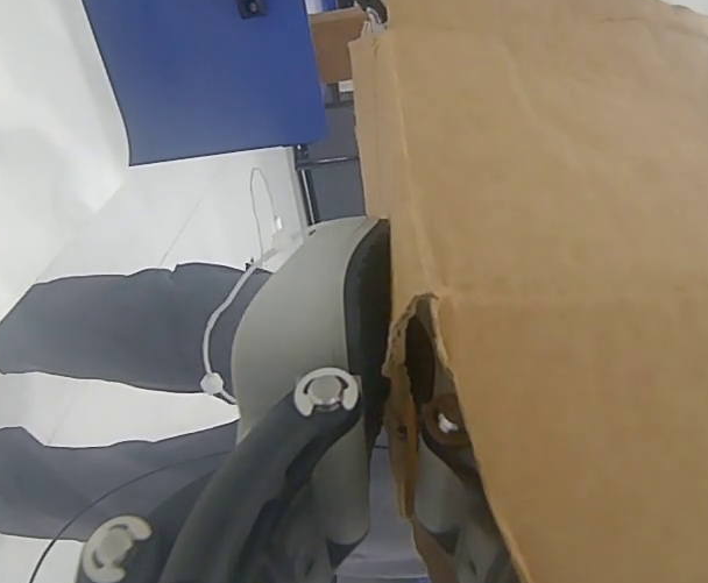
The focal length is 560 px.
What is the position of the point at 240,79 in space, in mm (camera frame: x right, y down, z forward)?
(-114, -212, 559)

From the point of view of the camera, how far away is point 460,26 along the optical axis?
116 millimetres

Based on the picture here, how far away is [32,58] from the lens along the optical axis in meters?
0.39

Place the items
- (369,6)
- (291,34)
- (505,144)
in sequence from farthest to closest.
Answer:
(291,34) → (369,6) → (505,144)

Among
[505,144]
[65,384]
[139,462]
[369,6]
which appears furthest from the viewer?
[65,384]

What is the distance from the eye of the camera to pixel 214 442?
76.4cm

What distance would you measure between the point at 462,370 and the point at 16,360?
1221mm

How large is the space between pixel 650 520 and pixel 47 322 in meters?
1.11

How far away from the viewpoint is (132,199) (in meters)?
1.93

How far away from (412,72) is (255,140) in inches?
20.35

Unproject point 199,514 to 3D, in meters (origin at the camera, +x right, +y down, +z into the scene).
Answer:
(-0.020, 0.029, 0.075)

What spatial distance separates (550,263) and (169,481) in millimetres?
789

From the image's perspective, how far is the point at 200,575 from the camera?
0.222ft

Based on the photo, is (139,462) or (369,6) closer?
(369,6)

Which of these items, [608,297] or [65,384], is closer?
[608,297]

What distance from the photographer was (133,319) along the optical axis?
0.94m

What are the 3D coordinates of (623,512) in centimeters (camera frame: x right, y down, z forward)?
(3.2, 2.6, 6.3)

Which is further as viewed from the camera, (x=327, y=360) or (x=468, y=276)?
(x=327, y=360)

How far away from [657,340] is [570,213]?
0.92 inches

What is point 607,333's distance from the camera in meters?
0.07

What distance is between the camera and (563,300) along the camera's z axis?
0.248ft

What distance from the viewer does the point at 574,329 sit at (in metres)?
0.07

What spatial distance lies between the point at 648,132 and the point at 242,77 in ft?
1.72
